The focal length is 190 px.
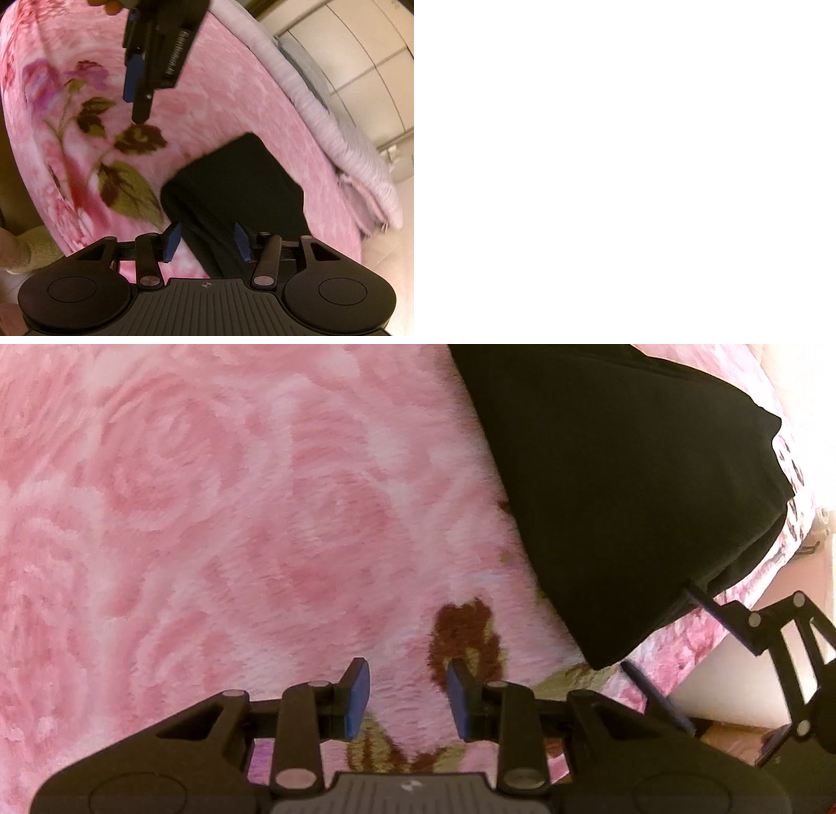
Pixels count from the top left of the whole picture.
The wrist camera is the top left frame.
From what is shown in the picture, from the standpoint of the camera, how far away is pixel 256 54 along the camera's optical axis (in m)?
0.750

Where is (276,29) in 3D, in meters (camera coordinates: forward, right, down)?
(1.626, 0.796, -1.719)

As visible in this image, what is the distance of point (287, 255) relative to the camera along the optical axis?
0.078 metres

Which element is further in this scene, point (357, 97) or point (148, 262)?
point (357, 97)

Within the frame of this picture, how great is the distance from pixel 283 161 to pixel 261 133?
0.274 feet

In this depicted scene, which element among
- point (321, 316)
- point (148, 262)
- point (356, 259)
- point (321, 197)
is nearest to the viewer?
point (321, 316)

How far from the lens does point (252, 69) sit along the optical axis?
2.059 ft

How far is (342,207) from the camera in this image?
0.691m

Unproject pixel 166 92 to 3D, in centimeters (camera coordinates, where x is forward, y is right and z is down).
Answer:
(25.1, -5.7, -12.2)

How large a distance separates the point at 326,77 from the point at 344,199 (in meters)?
1.635

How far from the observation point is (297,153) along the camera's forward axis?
0.530 meters

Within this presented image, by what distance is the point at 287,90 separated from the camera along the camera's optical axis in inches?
29.54

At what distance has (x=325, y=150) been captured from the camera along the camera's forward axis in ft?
2.489

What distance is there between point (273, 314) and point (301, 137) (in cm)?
70.0

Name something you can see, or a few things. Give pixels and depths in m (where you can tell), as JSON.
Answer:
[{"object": "white wardrobe", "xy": [362, 64]}, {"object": "garment", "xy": [233, 186]}, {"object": "lilac folded cover", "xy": [323, 145], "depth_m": 0.746}]

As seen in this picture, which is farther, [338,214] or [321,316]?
[338,214]

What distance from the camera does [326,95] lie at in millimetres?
742

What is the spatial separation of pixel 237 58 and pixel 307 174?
45.6cm
